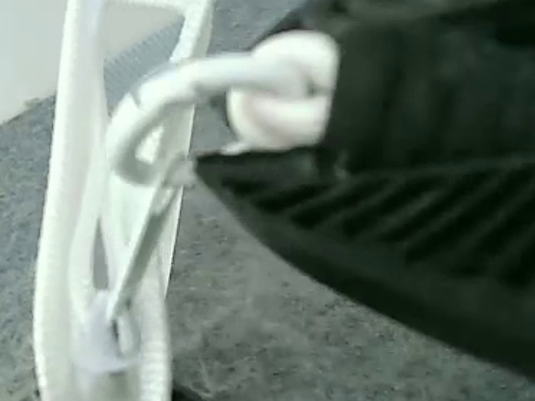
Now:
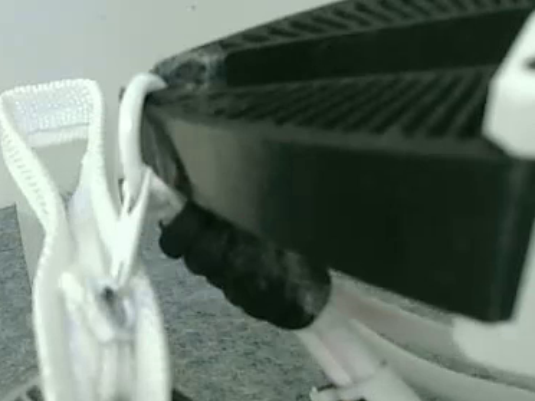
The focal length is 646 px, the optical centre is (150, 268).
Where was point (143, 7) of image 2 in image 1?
out of view
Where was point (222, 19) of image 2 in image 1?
out of view
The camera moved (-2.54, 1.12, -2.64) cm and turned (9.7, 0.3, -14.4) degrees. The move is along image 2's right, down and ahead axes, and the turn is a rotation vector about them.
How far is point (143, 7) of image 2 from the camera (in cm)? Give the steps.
In image 1: out of view, so can't triangulate
Depth ≈ 51.5 cm
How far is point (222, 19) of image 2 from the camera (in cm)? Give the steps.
In image 1: out of view, so can't triangulate
Depth ≈ 55.2 cm
